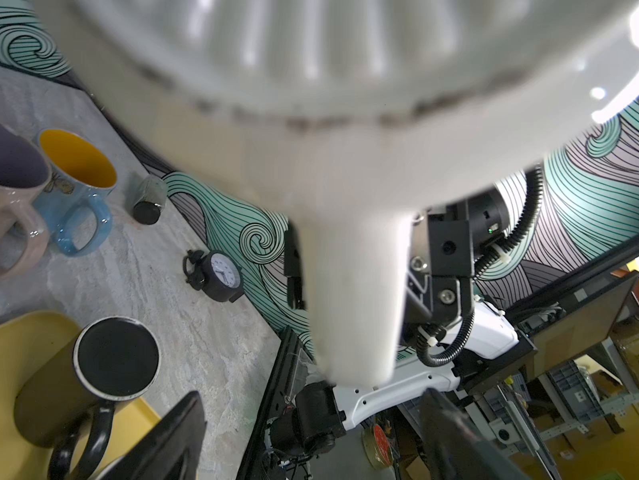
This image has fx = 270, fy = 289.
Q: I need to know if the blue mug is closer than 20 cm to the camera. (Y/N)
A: N
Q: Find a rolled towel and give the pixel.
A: not in view
